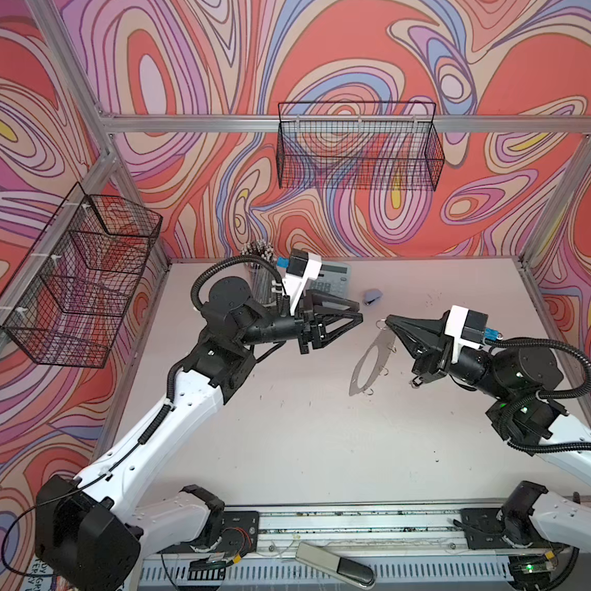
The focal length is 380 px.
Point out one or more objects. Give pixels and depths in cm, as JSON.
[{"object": "small blue stapler", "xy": [376, 294], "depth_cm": 113.7}]
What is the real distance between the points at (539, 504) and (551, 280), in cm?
73.3
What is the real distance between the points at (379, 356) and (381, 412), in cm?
31.4
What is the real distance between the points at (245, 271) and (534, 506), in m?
0.81
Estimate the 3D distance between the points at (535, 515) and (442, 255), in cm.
82.9
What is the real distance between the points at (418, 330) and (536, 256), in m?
0.91
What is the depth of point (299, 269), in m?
0.55
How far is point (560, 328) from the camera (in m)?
1.13
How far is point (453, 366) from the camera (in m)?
0.55
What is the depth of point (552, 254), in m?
1.16
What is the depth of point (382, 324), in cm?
58.3
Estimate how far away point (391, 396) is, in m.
0.95
